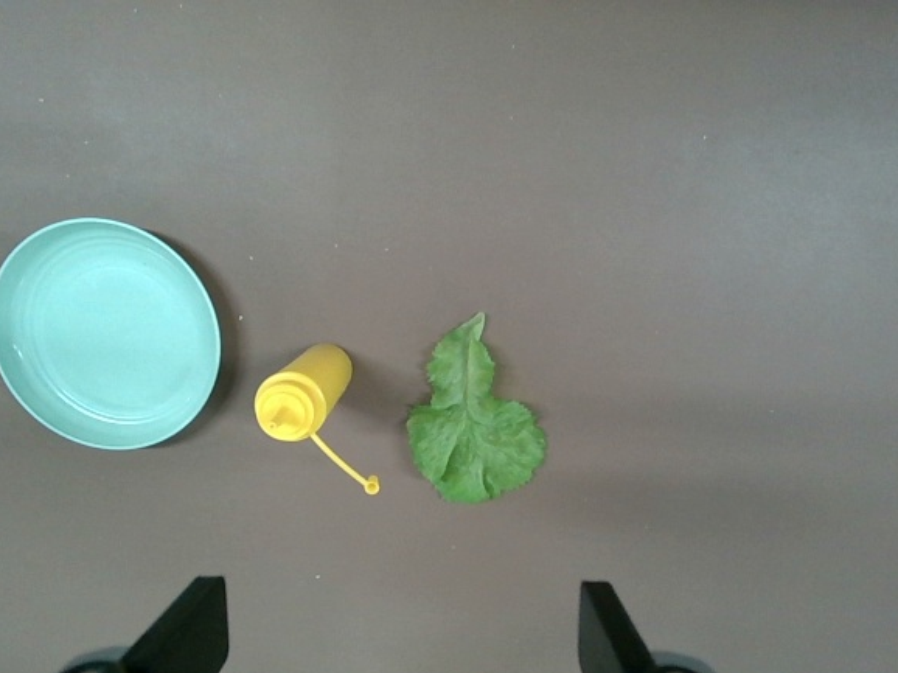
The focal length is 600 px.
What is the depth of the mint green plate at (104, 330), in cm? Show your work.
True size ~ 19.8 cm
Edges: (18, 248), (190, 420)
Apparent size = sqrt((190 - 18)**2 + (420 - 248)**2) = 243 px
Depth = focal length * true size / apparent size = 600 * 19.8 / 243 = 48.9 cm
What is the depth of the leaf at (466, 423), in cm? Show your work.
True size ~ 14.1 cm
Edges: (432, 355), (501, 492)
Apparent size = sqrt((501 - 432)**2 + (492 - 355)**2) = 153 px
Depth = focal length * true size / apparent size = 600 * 14.1 / 153 = 55.3 cm
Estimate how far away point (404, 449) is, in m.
0.55
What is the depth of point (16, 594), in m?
0.59
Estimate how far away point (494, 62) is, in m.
0.48
